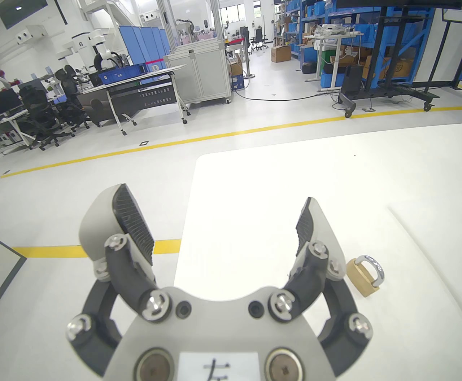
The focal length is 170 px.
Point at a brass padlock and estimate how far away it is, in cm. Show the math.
Pixel: (362, 276)
Opposite edges: (354, 258), (378, 289)
Apparent size = sqrt((378 - 354)^2 + (289 - 258)^2) = 39 px
Real size ≈ 4.6 cm
Distance = focal length * real size / apparent size = 170 * 4.6 / 39 = 20.1 cm
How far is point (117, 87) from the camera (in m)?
2.46
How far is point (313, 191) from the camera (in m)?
0.36
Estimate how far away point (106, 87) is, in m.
2.30
